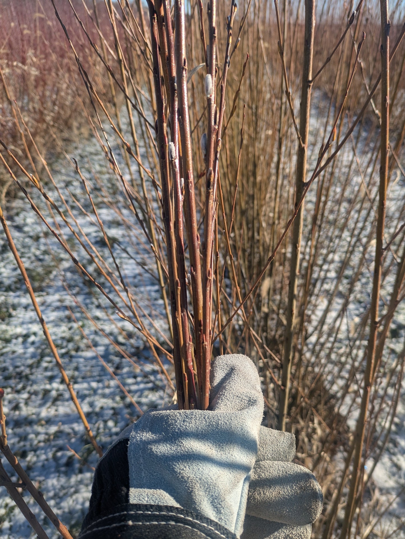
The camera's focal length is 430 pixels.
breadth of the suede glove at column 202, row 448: 4.9 in
